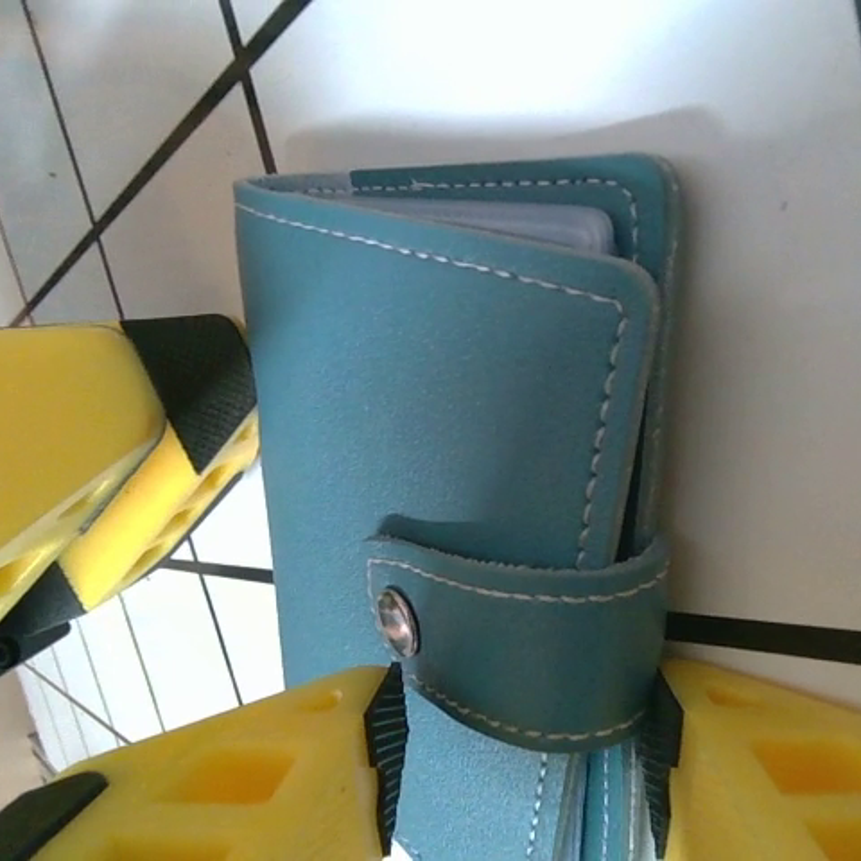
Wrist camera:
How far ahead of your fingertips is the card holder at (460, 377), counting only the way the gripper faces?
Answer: 0.4 inches more.
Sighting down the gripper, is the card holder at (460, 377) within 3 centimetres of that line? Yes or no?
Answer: No.
